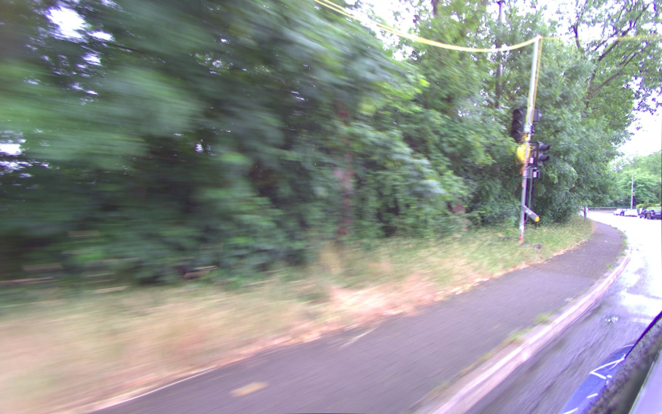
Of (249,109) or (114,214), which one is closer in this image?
(249,109)

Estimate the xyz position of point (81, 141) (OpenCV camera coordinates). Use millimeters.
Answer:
(-1728, -418, 2416)

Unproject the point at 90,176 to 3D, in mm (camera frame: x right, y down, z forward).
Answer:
(-2908, -316, 4208)

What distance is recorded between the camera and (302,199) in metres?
6.28

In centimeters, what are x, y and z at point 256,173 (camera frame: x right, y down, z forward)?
(-116, -48, 566)

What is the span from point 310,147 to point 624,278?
7.24m

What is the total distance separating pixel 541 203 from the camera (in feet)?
56.5

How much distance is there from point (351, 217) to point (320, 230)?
81 centimetres

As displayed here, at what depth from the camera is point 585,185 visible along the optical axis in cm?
1825

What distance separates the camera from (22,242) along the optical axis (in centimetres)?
459

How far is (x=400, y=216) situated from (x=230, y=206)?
14.0ft

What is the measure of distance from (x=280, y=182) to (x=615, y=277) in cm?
715

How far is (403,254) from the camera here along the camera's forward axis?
6.28 metres

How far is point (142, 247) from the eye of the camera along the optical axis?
386 cm

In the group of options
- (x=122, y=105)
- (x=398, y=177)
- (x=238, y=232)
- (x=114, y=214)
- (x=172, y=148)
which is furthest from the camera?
(x=398, y=177)

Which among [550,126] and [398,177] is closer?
[398,177]

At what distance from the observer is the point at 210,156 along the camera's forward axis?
4631mm

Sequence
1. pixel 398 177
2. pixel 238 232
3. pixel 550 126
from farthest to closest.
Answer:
pixel 550 126 > pixel 398 177 > pixel 238 232

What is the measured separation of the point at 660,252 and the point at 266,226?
13.7 metres

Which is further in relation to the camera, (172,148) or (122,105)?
(172,148)

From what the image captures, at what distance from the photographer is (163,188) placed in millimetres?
5021

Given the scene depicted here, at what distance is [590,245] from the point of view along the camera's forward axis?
1208 centimetres

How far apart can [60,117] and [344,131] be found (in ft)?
13.5
